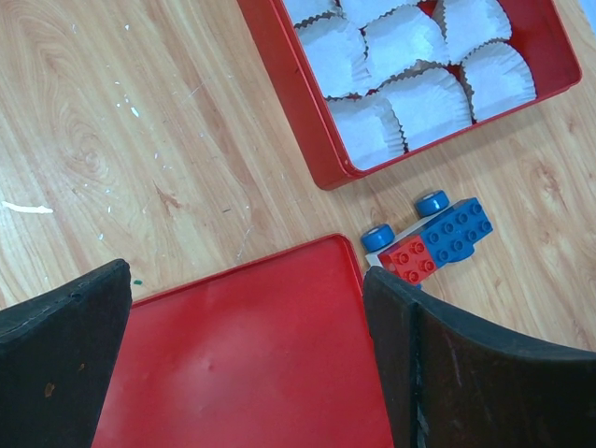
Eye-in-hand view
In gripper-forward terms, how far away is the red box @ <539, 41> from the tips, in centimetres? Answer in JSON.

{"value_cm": 28.8}

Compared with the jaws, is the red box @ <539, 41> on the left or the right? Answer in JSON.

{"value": "right"}

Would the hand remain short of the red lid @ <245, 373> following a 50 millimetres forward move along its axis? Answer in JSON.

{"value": false}

